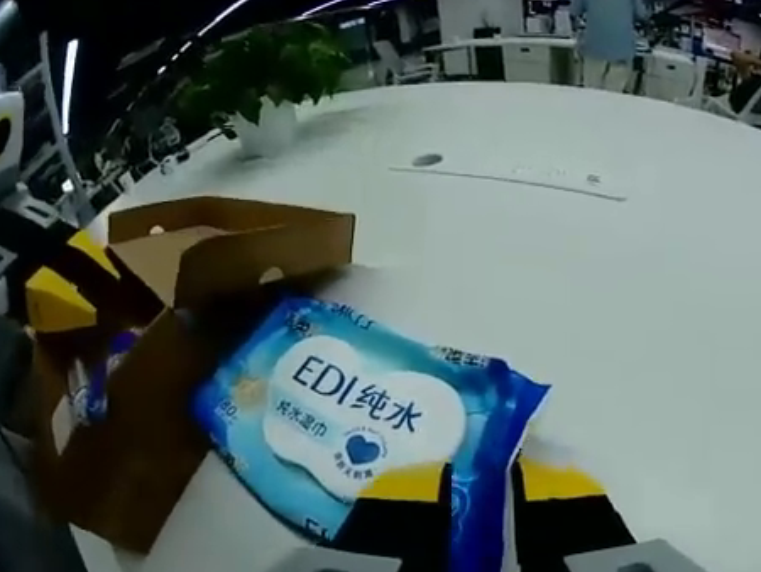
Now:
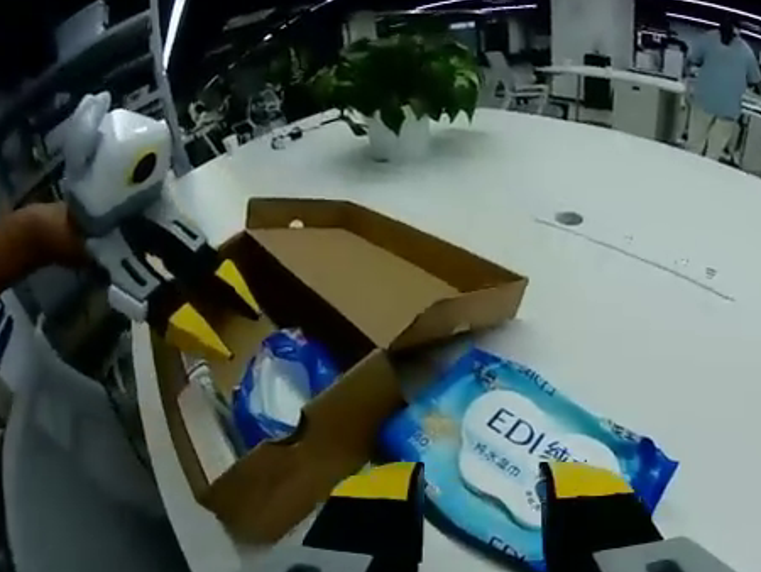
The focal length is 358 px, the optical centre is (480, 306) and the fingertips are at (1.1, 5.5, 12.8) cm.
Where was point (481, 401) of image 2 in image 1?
[290, 353]
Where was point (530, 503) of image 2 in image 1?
[340, 468]
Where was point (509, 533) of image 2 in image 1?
[324, 510]
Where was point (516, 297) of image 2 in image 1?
[344, 236]
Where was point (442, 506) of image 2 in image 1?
[252, 484]
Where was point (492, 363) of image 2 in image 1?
[304, 307]
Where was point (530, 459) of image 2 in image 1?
[339, 411]
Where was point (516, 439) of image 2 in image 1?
[323, 389]
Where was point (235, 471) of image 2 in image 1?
[63, 463]
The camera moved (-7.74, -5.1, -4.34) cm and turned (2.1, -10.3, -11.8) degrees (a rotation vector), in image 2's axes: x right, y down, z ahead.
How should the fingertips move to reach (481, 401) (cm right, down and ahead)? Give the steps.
Same point in image 1: (290, 353)
Lens distortion: too large to triangulate
Estimated depth ≈ 23.8 cm
Right of the camera ≈ 0.0 cm
Down from the camera ≈ 6.5 cm
Offset = (right, down, depth) − fingertips = (0.0, 6.5, 23.8) − (1.1, 5.5, 12.8) = (-1.1, 1.0, 11.0) cm
Would closing now pinch that exact spot? no
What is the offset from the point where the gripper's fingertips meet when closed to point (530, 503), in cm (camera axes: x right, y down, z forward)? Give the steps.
Same point in image 1: (340, 468)
Lens distortion: too large to triangulate
Estimated depth ≈ 18.5 cm
Right of the camera ≈ 2.9 cm
Down from the camera ≈ 11.5 cm
Offset = (right, down, depth) − fingertips = (2.9, 11.5, 18.5) − (1.1, 5.5, 12.8) = (1.8, 6.0, 5.7) cm
Would closing now pinch that exact spot? no
